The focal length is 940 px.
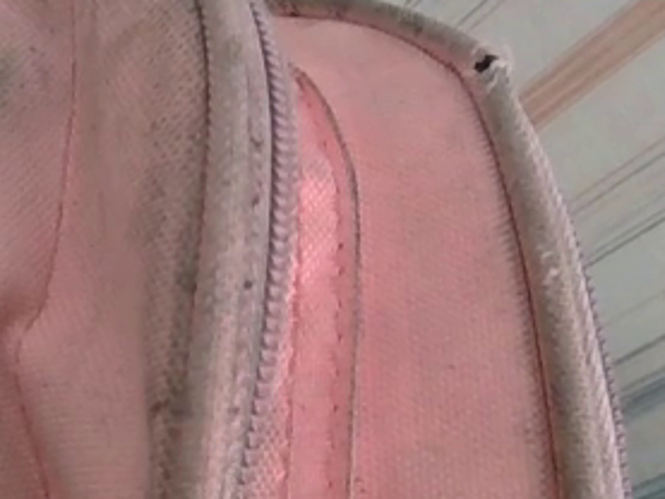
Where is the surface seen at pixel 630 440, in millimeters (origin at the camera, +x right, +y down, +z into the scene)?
(222, 146, 743)

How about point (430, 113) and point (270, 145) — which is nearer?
point (270, 145)

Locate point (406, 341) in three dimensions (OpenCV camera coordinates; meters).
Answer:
(0.009, 0.011, 0.117)

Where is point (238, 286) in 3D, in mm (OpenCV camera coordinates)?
(-8, 3, 83)

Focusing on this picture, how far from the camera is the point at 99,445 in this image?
92 millimetres

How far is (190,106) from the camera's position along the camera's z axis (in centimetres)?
9.4

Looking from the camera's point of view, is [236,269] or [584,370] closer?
[236,269]

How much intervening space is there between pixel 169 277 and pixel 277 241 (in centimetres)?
1.1

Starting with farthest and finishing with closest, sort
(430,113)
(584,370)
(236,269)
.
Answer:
(430,113), (584,370), (236,269)

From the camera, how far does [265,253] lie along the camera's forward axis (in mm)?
86

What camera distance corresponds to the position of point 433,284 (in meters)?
0.121

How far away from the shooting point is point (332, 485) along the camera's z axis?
0.342 feet

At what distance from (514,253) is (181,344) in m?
0.054

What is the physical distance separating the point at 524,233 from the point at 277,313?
4.7 cm

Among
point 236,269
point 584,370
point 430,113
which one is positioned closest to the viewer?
point 236,269

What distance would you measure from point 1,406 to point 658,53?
0.633m

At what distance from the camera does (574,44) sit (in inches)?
27.16

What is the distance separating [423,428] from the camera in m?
0.112

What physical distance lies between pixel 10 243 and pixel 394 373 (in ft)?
0.165

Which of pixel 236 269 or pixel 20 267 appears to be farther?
pixel 20 267

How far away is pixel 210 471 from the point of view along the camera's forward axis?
0.077m

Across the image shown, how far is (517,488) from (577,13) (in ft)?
2.034

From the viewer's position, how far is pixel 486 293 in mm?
120
